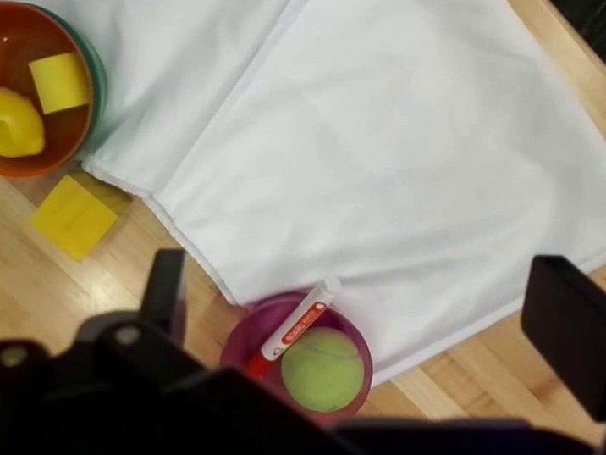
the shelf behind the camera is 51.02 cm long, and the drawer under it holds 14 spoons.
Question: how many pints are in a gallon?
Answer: there are 8 pints in a gallon.

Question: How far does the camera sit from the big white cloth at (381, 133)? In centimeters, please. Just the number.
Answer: 48.5

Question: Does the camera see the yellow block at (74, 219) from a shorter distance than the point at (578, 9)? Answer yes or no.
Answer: Yes.

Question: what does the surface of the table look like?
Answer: it's light wood with strips in slightly different shades.

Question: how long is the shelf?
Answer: the shelf is 51.02 cm long.

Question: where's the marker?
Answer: it's resting in the purple bowl, next to a round green thing.

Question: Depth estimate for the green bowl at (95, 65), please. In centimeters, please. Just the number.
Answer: 42.4

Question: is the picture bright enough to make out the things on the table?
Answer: yes, it's lit well enough to see everything on the table clearly.

